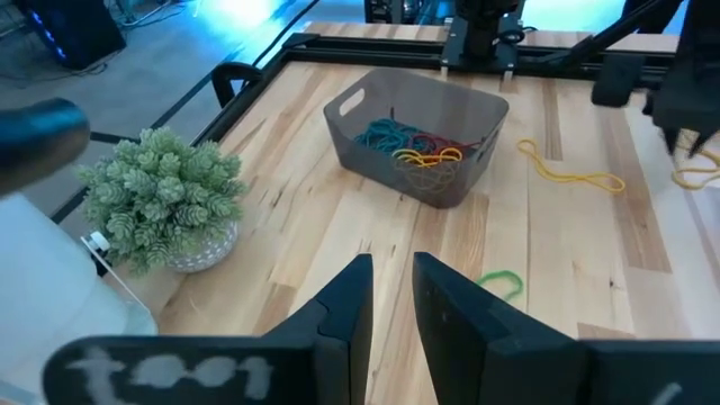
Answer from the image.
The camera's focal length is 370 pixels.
> How far forward is the grey translucent bin near column 456, row 113, measured from the fingertips along where the gripper points?
A) 0.607 m
B) 0.402 m
C) 0.916 m
B
> how much do we shift the wrist sideways to center the fingers on the grey translucent bin near column 456, row 113
A) right by 0.113 m
B) left by 0.113 m
A
